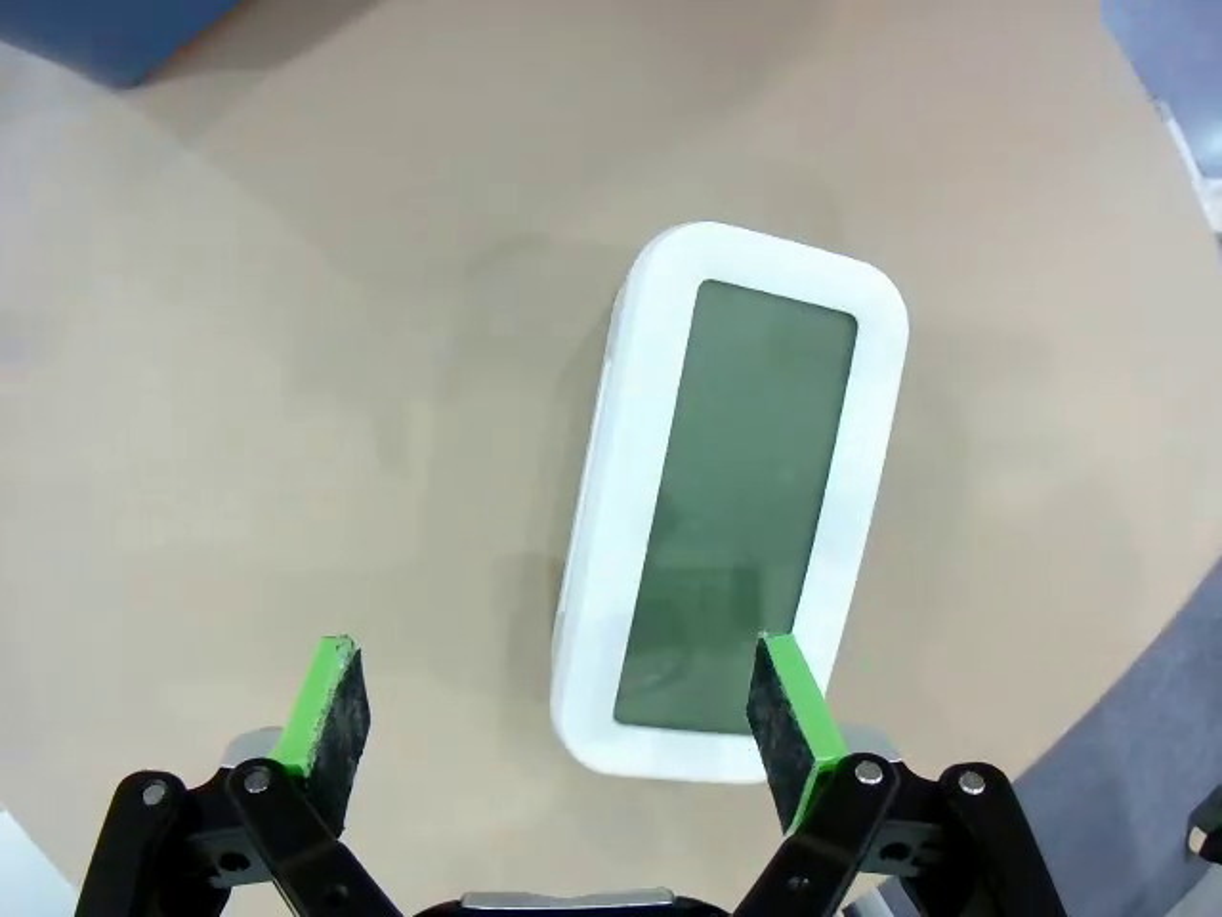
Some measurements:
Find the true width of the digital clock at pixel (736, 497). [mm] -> 71 millimeters
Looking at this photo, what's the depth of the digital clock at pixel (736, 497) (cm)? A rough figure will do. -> 16 centimeters
